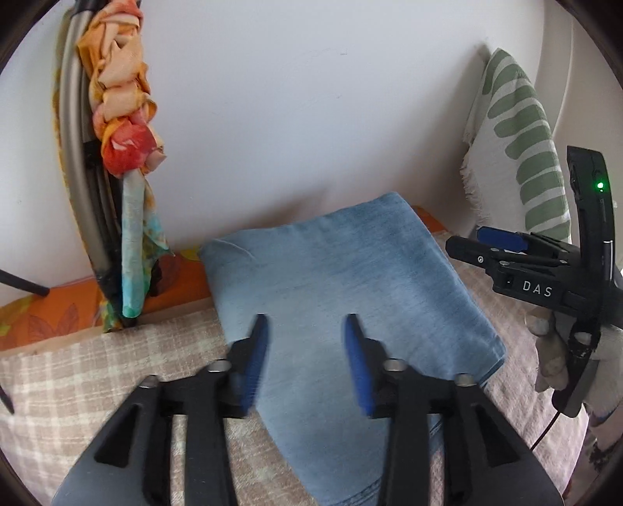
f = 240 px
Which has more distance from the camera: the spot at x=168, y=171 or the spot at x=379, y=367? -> That's the spot at x=168, y=171.
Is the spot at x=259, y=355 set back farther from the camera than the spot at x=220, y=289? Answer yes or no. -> no
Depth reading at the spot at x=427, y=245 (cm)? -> 24.3cm.
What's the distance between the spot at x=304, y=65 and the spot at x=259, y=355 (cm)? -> 24.0cm or so.
